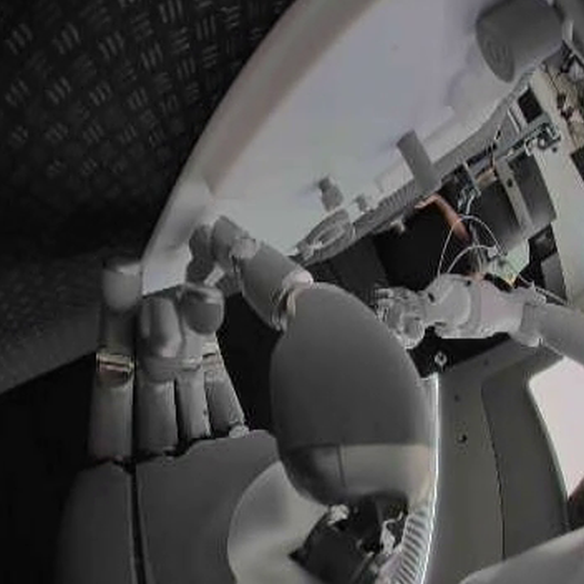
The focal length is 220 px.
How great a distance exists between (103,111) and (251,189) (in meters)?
0.066

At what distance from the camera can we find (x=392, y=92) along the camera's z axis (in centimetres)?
8.4

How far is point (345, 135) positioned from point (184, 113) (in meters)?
0.073

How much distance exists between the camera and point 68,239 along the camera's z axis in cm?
6.6

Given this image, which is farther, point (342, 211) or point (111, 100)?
point (342, 211)

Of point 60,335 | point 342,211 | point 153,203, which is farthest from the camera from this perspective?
point 342,211

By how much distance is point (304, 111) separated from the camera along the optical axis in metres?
0.071

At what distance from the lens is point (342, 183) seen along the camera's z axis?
0.534ft

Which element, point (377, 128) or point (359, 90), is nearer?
point (359, 90)

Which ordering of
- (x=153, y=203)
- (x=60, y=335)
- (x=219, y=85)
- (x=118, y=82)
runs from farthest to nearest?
(x=60, y=335), (x=153, y=203), (x=219, y=85), (x=118, y=82)

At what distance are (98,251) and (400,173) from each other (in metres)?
0.313

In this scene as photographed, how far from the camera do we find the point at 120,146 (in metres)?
0.057

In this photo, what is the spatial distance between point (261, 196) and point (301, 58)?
59 mm

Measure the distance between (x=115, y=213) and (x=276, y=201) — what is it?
0.276 ft

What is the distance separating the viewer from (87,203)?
0.202 ft

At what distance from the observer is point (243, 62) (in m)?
0.062

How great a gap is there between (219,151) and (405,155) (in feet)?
0.430

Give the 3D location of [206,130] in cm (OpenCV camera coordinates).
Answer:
(-3.2, -5.2, 7.6)

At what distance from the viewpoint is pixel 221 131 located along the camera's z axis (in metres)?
0.073

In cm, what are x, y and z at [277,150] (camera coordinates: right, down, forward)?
(-0.4, -4.5, 8.2)

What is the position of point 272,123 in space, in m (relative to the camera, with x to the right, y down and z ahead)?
(-0.005, -0.046, 0.068)

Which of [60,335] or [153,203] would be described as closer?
[153,203]

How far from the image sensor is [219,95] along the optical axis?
6.8 centimetres
